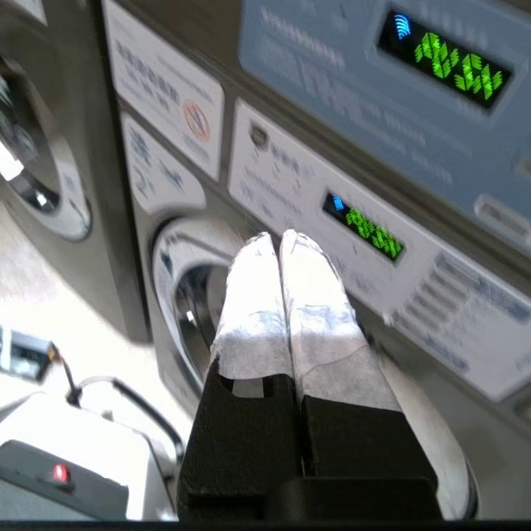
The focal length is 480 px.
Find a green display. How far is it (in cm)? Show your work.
Position in the image: (450, 63)
Opposite edges: (384, 27), (502, 91)
Size in the image = sqrt((502 - 384)^2 + (91 - 27)^2) = 134 px
Actual size: about 6.6 cm
Depth = focal length * actual size / size in the image = 480 * 6.6 / 134 = 23.6 cm
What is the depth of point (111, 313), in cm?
122.5
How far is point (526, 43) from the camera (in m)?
0.203
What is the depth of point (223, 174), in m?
0.439
